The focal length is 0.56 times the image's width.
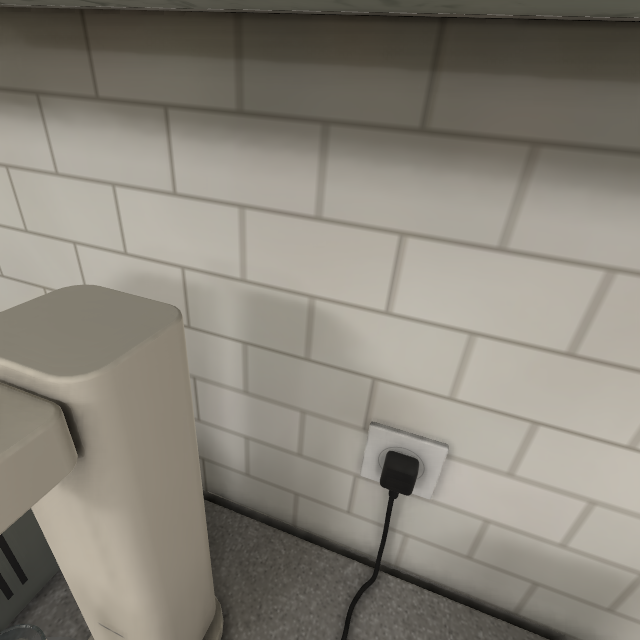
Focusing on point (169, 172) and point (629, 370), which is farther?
point (169, 172)

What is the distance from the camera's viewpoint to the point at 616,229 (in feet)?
0.839

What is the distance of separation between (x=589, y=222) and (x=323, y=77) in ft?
0.713

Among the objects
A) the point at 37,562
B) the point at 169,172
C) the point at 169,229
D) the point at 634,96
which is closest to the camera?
the point at 634,96

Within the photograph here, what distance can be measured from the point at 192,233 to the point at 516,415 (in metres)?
0.359

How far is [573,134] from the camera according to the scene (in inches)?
9.49

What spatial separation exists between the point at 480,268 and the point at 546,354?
0.094 m

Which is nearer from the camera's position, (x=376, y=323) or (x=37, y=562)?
(x=376, y=323)

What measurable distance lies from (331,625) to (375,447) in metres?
0.230

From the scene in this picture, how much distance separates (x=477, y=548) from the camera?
43.7 cm

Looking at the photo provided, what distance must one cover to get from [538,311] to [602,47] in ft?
0.567

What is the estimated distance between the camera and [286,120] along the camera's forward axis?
0.296 m

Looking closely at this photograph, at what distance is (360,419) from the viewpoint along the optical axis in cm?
40.9

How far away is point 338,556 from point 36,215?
58.0cm

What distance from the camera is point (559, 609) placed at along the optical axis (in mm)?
437

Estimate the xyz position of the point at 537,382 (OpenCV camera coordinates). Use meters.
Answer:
(0.190, 0.054, 0.323)

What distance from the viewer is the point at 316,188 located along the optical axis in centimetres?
31.2

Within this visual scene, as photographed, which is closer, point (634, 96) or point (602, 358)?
point (634, 96)

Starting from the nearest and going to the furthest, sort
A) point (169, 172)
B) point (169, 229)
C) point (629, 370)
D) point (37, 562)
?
point (629, 370), point (169, 172), point (169, 229), point (37, 562)

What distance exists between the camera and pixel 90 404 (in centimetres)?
18.8

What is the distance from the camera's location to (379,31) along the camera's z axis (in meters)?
0.251

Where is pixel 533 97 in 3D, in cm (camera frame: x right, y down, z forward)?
(13.8, -14.4, 24.0)

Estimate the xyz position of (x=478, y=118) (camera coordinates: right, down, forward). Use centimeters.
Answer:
(10.9, -13.8, 25.4)
